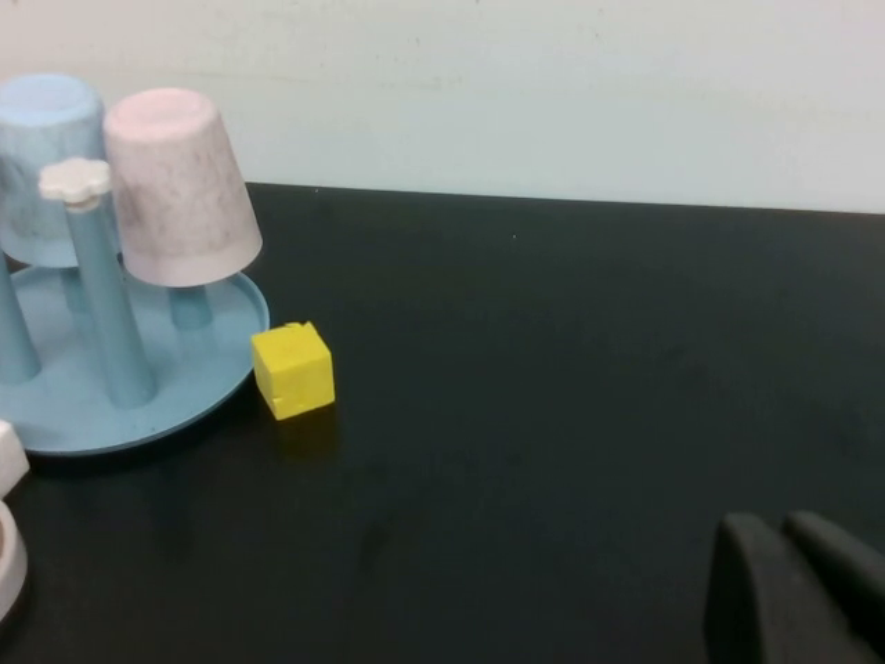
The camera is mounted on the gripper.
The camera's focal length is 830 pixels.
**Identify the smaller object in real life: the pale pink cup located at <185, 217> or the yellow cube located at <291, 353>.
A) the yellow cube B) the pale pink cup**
A) the yellow cube

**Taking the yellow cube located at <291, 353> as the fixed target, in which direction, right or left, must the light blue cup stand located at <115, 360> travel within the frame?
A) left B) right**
B) right

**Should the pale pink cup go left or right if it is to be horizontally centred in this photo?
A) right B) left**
A) right

